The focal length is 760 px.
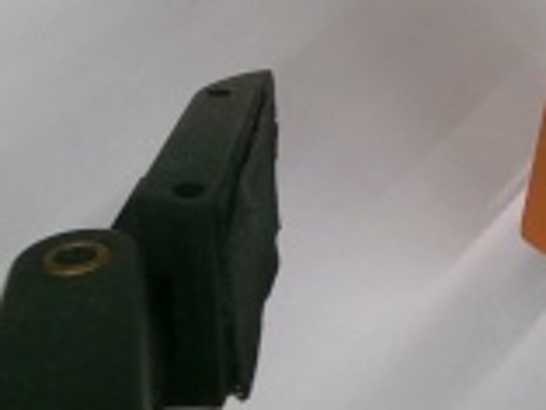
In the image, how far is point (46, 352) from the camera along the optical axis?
2.64 inches

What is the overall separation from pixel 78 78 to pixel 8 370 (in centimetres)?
17.0

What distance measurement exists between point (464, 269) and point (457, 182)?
2.8cm

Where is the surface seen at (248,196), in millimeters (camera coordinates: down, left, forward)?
(-1, 3, 91)

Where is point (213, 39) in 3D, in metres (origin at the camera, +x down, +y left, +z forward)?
(-0.051, 0.018, 0.234)

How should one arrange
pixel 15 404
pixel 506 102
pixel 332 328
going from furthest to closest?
pixel 506 102 > pixel 332 328 > pixel 15 404

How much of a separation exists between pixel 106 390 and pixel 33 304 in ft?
0.049

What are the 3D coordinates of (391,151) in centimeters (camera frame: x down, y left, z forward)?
(-1.7, -3.8, 23.6)

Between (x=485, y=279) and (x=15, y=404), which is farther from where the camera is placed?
(x=485, y=279)

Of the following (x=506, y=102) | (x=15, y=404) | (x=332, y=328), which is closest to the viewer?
(x=15, y=404)

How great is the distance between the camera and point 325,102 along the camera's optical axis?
0.773 ft

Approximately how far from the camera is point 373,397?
0.218 meters

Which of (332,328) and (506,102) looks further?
(506,102)

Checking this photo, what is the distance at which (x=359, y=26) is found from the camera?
24.4 centimetres

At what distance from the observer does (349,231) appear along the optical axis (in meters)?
0.228

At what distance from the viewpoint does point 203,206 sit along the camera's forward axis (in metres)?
0.080

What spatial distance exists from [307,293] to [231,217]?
14.0 cm

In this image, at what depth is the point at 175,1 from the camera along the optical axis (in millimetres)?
235

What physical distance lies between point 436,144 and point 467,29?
0.045 metres

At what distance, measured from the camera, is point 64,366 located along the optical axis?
65 millimetres

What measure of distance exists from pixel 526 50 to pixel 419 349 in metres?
0.111

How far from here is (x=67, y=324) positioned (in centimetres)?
7.0
